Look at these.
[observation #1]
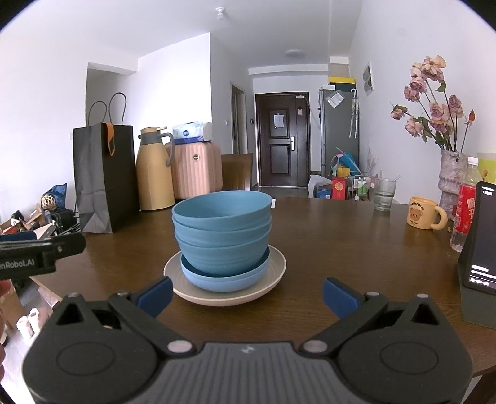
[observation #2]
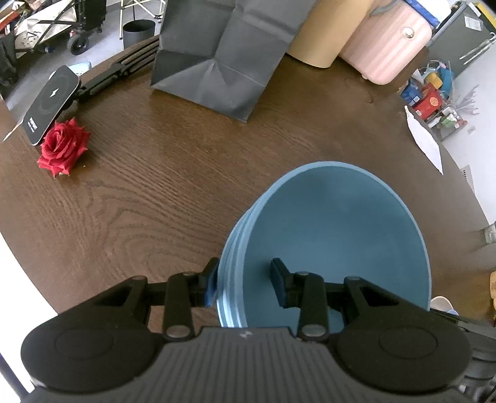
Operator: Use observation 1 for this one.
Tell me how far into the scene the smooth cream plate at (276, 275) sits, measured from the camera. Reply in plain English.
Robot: The camera is separated from the smooth cream plate at (276, 275) by 0.35 m.
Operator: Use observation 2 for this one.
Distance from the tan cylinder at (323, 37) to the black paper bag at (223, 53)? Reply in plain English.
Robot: A string stretched from the black paper bag at (223, 53) to the tan cylinder at (323, 37) would measure 0.25 m.
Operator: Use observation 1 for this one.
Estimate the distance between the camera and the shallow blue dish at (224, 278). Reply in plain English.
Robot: The distance from the camera to the shallow blue dish at (224, 278) is 0.30 m.
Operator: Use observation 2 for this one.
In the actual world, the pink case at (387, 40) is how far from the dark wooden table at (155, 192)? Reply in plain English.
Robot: A straight line from the pink case at (387, 40) to the dark wooden table at (155, 192) would be 0.53 m long.
